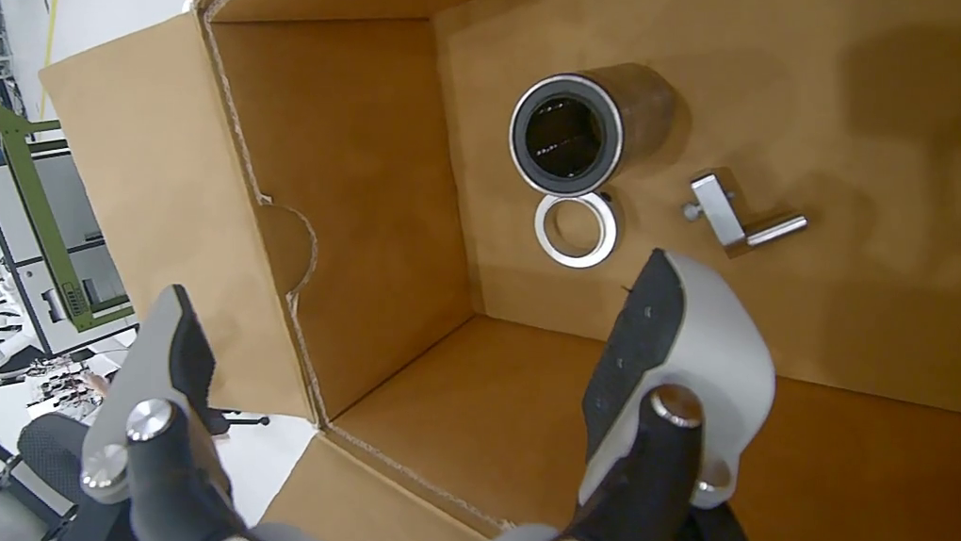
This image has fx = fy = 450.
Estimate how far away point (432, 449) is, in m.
0.24
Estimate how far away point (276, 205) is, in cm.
23.3
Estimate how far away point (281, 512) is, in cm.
24.8
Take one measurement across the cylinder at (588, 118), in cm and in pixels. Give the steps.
Actual size ~ 4.4 cm
Endpoints: (559, 74), (620, 168)
Size in the image = sqrt((620 - 559)**2 + (168 - 74)**2) = 112 px
